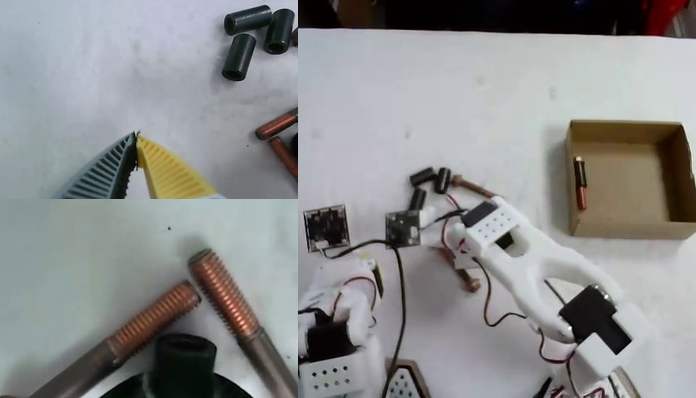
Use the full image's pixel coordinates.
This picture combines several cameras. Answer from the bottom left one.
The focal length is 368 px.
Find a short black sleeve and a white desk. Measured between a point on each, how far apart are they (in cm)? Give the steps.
Short black sleeve: pixel (181, 364), depth ≈ 11.5 cm
White desk: pixel (42, 224), depth ≈ 12.4 cm
Gap across the image ≈ 6.5 cm
Depth gap = 12.4 - 11.5 = 0.9 cm
Distance = sqrt(gap across the image^2 + depth gap^2) = sqrt(6.5^2 + 0.9^2) = 6.6 cm
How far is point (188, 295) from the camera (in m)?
0.134
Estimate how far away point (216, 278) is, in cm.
13.0
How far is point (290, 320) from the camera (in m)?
0.149
